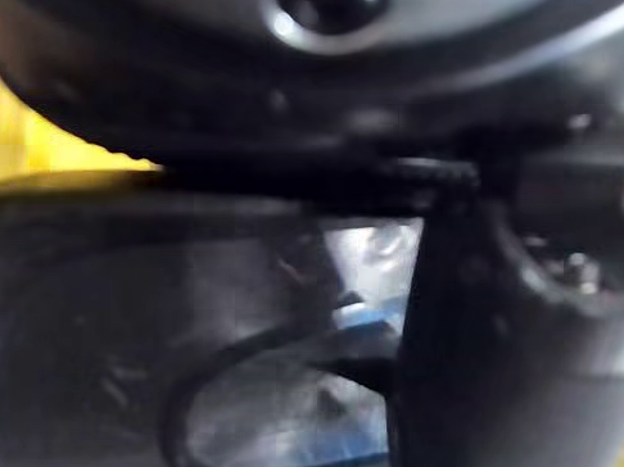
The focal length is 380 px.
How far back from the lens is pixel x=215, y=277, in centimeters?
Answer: 6.9 cm
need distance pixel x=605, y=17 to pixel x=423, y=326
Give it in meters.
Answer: 0.045 m
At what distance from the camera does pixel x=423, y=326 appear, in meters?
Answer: 0.060 m
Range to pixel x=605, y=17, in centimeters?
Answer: 4.3 cm
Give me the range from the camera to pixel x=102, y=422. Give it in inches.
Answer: 2.8 in
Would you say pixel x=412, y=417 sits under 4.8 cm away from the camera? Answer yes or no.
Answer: no
